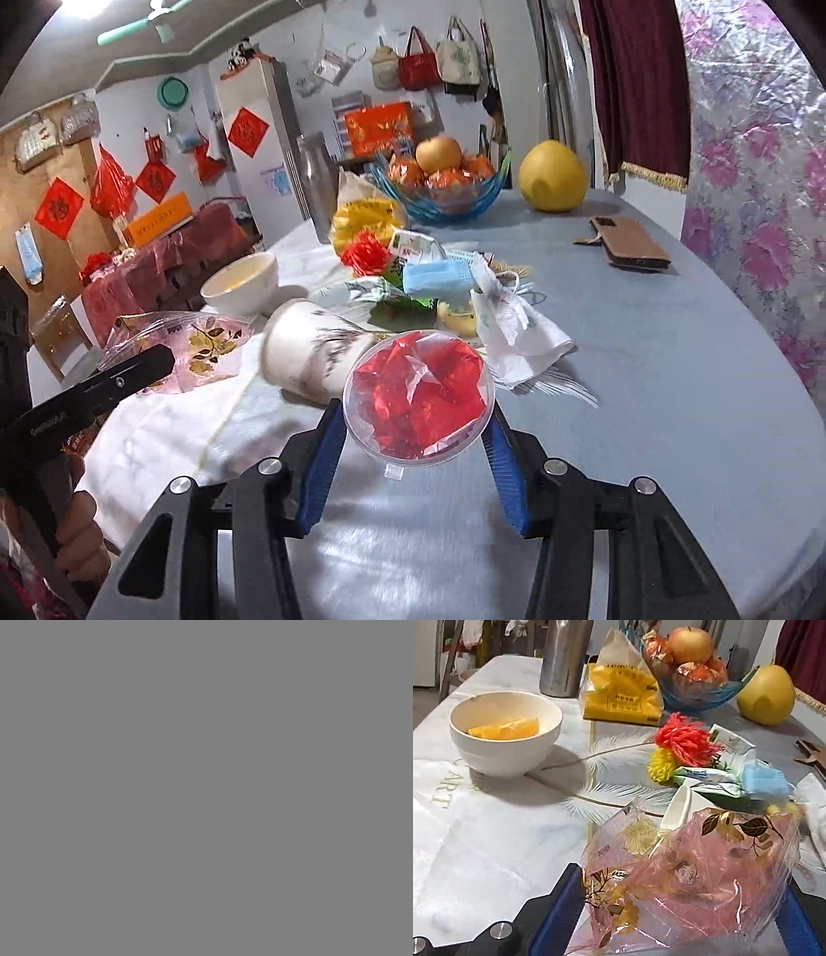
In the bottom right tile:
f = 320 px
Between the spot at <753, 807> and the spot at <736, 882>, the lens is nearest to the spot at <736, 882>.
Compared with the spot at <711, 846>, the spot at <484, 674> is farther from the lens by 431 millimeters.
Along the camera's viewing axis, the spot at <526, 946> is 76 millimeters out.
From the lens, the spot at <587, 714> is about 441 millimeters away.
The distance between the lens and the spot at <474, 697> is 305 millimeters.
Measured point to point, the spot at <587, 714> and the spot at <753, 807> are 258 millimeters apart.
